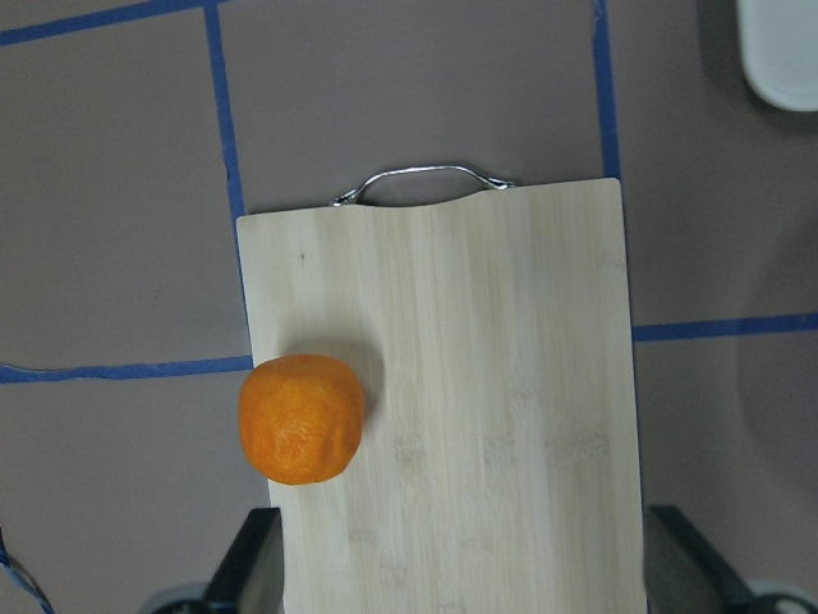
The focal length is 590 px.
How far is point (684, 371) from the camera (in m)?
0.362
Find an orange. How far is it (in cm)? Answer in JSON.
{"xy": [299, 399], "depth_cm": 32.4}
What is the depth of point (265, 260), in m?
0.392
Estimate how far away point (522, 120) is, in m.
0.361
